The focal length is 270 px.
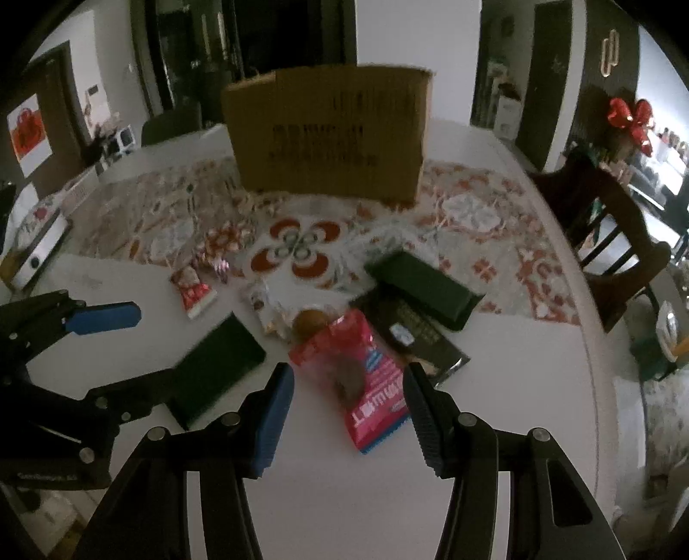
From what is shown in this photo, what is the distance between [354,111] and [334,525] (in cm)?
32.4

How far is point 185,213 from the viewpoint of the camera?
0.311m

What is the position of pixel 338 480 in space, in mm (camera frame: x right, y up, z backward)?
(-6, -109, -130)

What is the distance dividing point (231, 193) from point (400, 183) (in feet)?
0.765

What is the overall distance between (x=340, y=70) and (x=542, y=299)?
0.924ft

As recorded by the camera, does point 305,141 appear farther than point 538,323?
Yes

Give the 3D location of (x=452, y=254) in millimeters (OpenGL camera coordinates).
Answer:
(98, 40, -237)

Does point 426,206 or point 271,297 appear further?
point 426,206

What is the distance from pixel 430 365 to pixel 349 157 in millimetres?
219

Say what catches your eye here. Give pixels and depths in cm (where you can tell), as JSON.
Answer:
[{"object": "dark flat packet", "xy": [414, 340], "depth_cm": 17.1}, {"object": "wooden chair", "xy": [612, 241]}, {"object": "dark box", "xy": [424, 291], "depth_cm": 19.6}, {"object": "pink packet", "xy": [366, 388], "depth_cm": 14.8}]

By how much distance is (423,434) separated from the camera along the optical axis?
0.279ft

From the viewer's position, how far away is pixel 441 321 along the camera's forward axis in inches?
7.21

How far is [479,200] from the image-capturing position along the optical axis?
11.70 inches

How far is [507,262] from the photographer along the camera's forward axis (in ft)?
0.752

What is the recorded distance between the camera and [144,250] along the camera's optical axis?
27.1cm

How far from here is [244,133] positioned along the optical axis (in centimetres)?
25.0

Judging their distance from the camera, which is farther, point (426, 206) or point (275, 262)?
point (426, 206)

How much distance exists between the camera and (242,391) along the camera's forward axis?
0.539ft
